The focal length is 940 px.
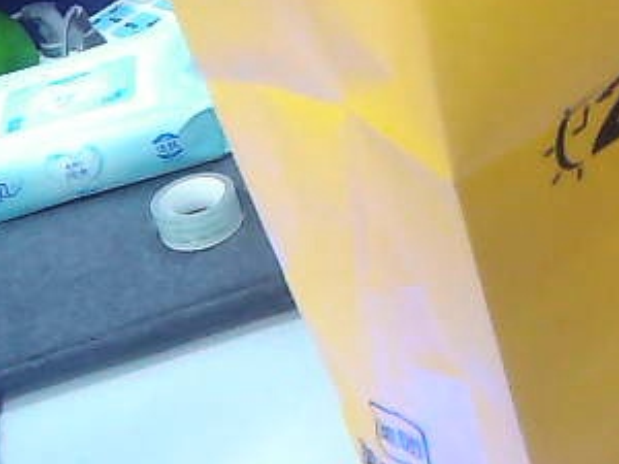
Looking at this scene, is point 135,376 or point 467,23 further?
point 135,376

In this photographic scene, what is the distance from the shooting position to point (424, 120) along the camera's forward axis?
14.7cm

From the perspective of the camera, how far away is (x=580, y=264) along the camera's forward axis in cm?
17.2

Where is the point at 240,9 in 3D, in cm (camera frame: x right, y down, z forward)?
(-1.4, -4.3, 18.5)

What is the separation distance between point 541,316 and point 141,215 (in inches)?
15.15

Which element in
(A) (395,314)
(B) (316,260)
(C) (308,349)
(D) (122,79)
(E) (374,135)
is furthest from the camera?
(D) (122,79)

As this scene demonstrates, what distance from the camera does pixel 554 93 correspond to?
0.152 m

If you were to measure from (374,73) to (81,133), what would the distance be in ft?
1.377

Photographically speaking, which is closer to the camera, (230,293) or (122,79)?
(230,293)

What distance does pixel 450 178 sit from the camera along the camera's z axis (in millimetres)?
150

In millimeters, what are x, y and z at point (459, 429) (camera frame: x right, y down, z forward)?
(33, 44, 208)

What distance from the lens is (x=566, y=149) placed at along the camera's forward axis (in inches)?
6.26

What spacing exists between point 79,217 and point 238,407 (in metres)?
0.182

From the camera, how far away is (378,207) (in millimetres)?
179

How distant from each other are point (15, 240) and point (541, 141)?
446 millimetres

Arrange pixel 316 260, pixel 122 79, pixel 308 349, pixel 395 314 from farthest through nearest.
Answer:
pixel 122 79, pixel 308 349, pixel 316 260, pixel 395 314

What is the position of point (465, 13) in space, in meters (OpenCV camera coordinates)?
(0.022, -0.030, 0.137)

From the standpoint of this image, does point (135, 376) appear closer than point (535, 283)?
No

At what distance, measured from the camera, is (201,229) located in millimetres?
487

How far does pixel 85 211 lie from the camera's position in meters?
0.551

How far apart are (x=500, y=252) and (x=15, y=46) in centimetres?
59.5

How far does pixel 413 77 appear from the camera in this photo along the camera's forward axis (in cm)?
14.3

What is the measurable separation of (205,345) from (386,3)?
1.132 ft
